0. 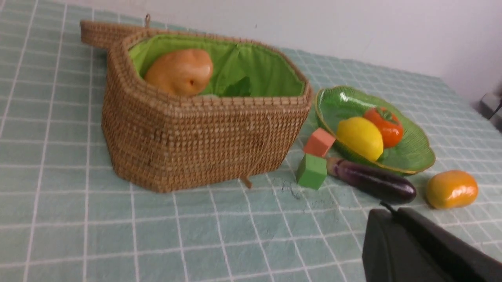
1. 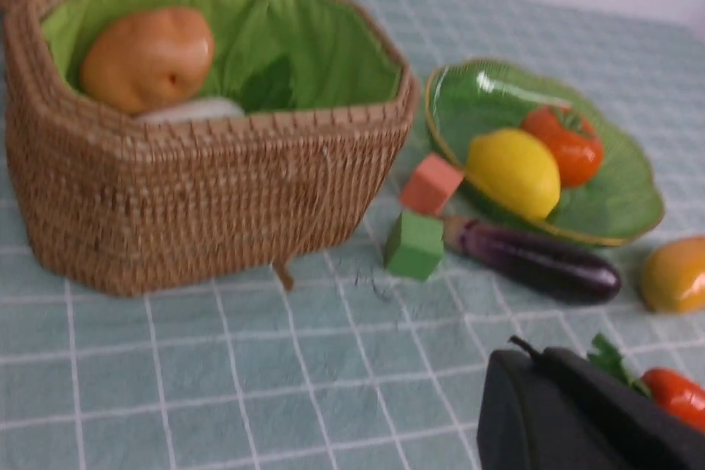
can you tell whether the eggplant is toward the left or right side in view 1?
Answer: right
